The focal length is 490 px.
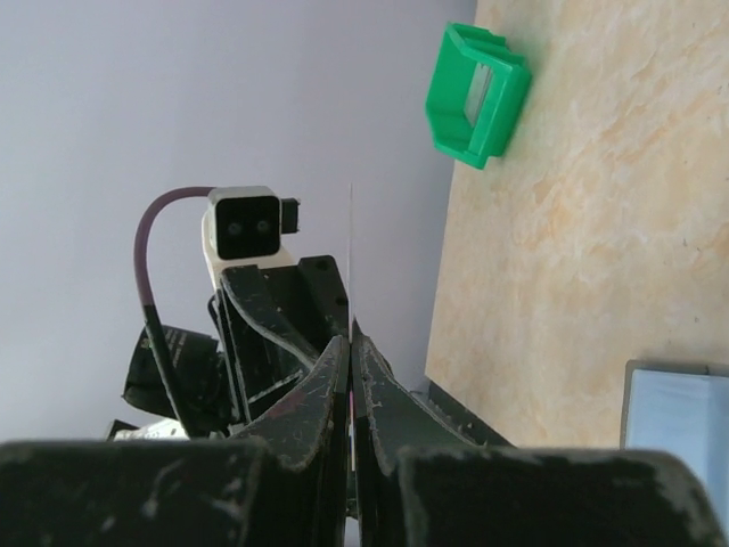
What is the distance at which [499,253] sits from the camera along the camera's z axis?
55.6 centimetres

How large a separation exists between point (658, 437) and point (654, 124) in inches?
7.89

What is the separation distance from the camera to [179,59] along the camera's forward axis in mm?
813

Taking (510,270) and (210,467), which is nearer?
(210,467)

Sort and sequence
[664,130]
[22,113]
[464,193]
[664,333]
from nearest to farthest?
[664,333], [664,130], [464,193], [22,113]

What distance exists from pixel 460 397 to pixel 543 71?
0.384 m

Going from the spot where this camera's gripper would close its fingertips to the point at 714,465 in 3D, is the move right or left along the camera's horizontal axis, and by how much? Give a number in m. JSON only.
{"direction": "right", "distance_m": 0.166}

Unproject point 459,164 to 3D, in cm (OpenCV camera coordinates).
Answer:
(14.9, -17.0, 77.0)

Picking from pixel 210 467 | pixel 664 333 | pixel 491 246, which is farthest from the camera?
pixel 491 246

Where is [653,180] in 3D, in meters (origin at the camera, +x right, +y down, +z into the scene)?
(0.188, -0.060, 0.318)

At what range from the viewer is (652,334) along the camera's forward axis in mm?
296

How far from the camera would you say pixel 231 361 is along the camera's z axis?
0.909ft

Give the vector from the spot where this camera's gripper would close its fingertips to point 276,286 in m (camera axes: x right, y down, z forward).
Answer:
(-0.049, -0.014, 0.147)

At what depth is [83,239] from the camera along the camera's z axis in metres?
0.781

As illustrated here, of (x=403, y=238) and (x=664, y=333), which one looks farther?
(x=403, y=238)

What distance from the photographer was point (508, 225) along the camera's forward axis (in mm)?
544

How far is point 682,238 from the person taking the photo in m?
0.284

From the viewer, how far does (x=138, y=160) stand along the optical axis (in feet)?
2.625

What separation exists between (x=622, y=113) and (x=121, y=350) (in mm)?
753

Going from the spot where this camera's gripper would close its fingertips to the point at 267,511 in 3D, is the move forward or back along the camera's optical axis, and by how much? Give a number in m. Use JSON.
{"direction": "back", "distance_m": 0.113}

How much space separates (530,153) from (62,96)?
0.723 metres

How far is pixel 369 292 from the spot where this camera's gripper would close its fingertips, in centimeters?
69.8

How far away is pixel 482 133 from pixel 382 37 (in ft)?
1.323

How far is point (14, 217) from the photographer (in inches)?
30.15

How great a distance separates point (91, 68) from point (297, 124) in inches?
13.30

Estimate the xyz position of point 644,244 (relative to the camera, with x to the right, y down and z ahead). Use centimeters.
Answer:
(18.1, -1.9, 31.7)

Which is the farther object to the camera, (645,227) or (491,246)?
(491,246)
